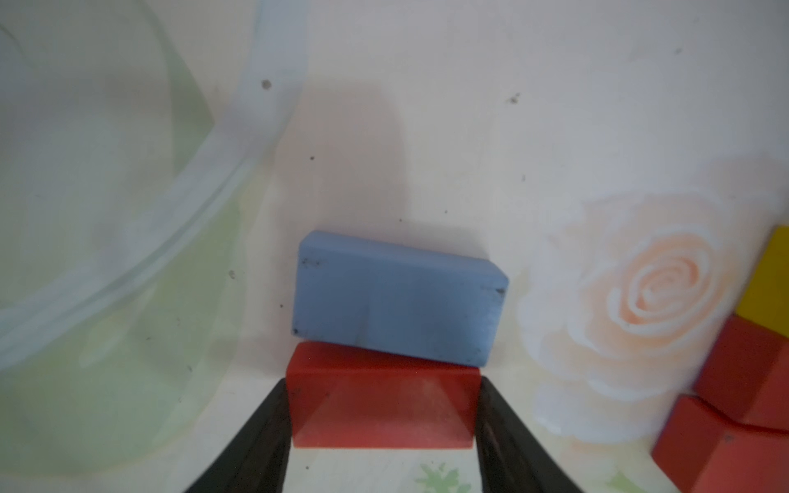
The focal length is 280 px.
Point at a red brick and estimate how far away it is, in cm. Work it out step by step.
Pixel: (368, 399)
Opposite edges: (288, 394), (477, 397)
Apparent size = sqrt((477 - 288)^2 + (397 - 394)^2) = 189 px
Real size: about 5.8 cm
Depth = focal length * real size / apparent size = 280 * 5.8 / 189 = 8.6 cm
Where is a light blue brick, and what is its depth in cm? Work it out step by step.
Pixel: (382, 296)
Opposite edges: (296, 282), (499, 317)
Apparent size = sqrt((499 - 296)^2 + (317 - 282)^2) = 206 px
Real size: about 5.9 cm
Depth = focal length * real size / apparent size = 280 * 5.9 / 206 = 8.0 cm
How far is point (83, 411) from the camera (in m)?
0.11
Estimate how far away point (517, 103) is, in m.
0.08
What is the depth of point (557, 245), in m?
0.09
